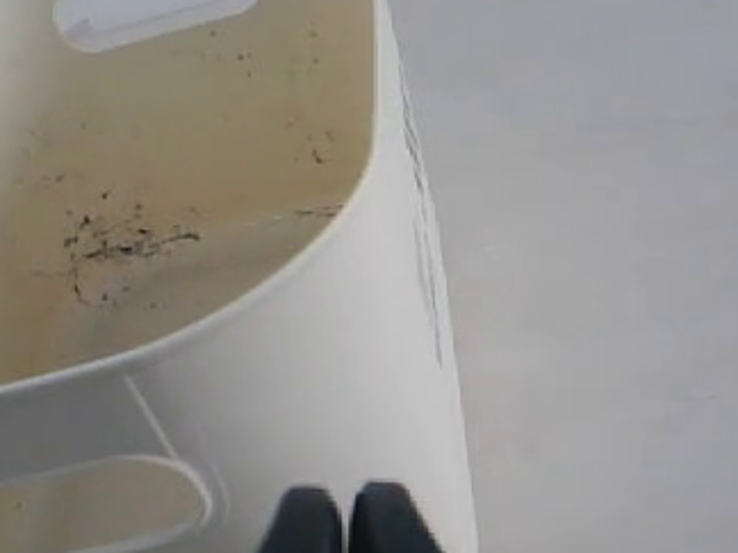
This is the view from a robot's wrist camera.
Q1. Tell me the distance from the viewpoint to the point at column 349, row 292. Measure in metres.
A1. 0.213 meters

Q2. Please determine how far apart the point at column 333, row 167 and the point at column 349, row 292 are. Measure in metres.
A2. 0.218 meters

Q3. The point at column 333, row 167 — depth? Measure in metres.
A3. 0.426 meters

Q4. The point at column 604, row 158 to the point at column 383, row 442, how far? Measure in metres.
A4. 0.237 meters

Q5. Guess how far the point at column 383, row 442 is from the lens. Measure in metres.
A5. 0.240 meters

Q6. The point at column 479, row 126 and the point at column 561, row 326: distance? Measure in metres.
A6. 0.137 meters

Q7. Depth estimate for the point at column 244, row 403, please. Measure in metres.
A7. 0.206 meters

